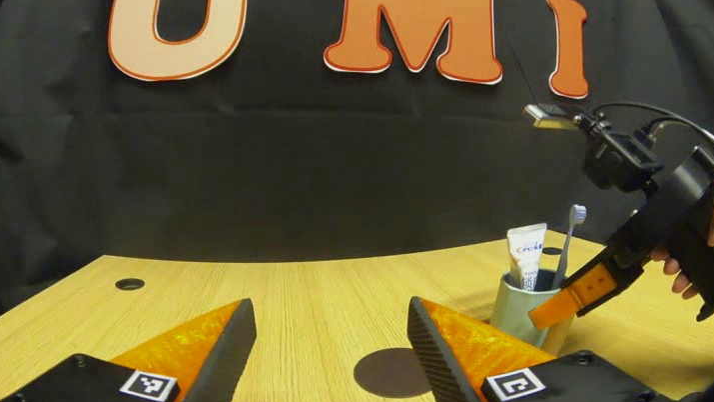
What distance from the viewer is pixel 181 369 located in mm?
78

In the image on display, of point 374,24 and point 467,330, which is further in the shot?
point 374,24

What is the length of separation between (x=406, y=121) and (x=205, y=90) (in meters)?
0.371

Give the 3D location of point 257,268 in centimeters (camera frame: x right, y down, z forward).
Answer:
(-19.1, 15.4, 58.4)

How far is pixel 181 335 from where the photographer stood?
99 millimetres

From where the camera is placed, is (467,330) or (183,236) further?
(183,236)

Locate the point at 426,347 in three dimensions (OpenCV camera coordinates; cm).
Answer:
(2.9, 6.8, 11.4)

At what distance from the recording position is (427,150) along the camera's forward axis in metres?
0.592

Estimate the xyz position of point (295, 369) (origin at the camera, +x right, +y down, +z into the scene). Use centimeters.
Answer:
(-6.7, 22.9, 32.1)

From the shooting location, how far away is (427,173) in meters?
0.612

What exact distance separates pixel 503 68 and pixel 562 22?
0.936 feet

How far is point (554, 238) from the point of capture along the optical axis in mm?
742

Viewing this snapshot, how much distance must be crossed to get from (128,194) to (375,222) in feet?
1.635

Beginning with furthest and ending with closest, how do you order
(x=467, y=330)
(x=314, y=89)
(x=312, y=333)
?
(x=314, y=89), (x=312, y=333), (x=467, y=330)

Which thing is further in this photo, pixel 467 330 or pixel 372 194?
pixel 372 194

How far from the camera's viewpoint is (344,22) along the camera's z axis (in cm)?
47.2

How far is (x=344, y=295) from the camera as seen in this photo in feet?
1.673

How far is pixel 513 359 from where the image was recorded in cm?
8.6

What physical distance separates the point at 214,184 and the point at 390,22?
1.537 ft

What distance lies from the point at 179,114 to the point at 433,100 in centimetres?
47.2

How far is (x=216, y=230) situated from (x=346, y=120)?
0.339m

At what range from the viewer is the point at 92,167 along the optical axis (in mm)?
464

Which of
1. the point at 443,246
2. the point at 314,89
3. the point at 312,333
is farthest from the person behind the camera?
the point at 443,246
